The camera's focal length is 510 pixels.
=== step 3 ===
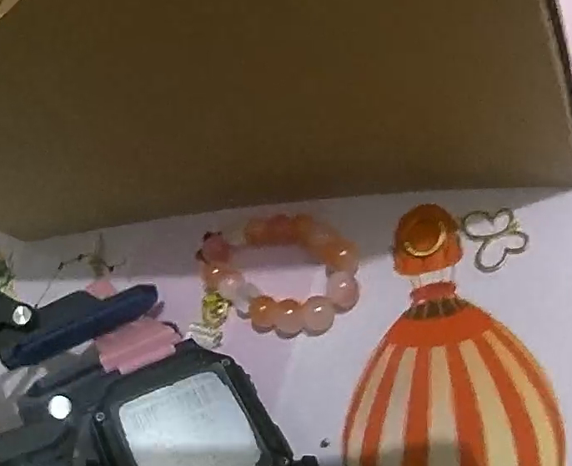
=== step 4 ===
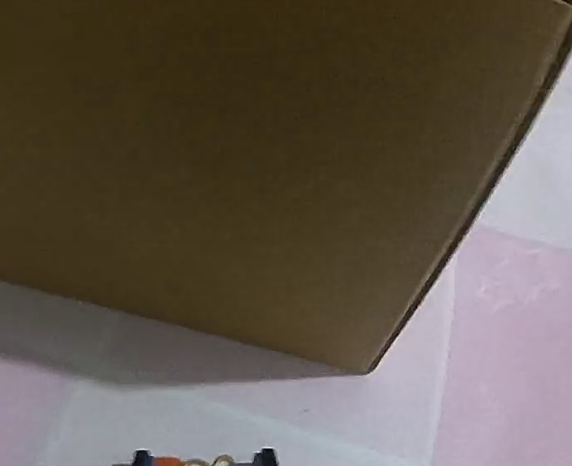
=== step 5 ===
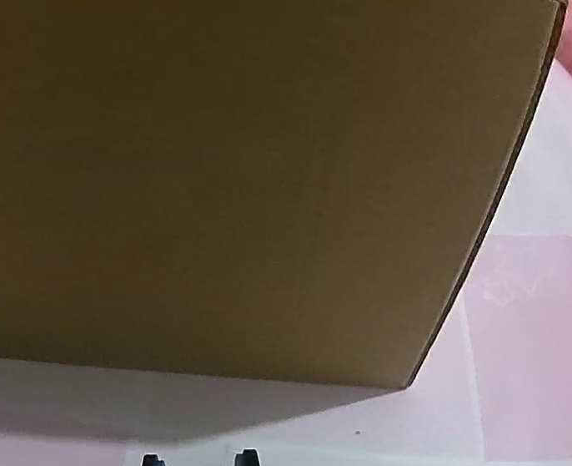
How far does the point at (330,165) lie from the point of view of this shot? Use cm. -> 9.6 cm
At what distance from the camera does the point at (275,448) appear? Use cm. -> 12.6 cm
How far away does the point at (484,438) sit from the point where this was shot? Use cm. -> 13.0 cm
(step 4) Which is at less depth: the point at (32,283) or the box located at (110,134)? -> the box located at (110,134)
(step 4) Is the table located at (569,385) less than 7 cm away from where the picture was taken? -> no
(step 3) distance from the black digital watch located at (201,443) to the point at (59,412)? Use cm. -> 5.8 cm
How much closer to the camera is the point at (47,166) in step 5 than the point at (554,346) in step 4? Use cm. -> 5.4 cm
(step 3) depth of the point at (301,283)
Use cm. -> 15.8 cm
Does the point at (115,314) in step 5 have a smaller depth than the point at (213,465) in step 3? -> no
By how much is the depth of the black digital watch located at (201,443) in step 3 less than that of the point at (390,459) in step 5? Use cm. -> 2.3 cm
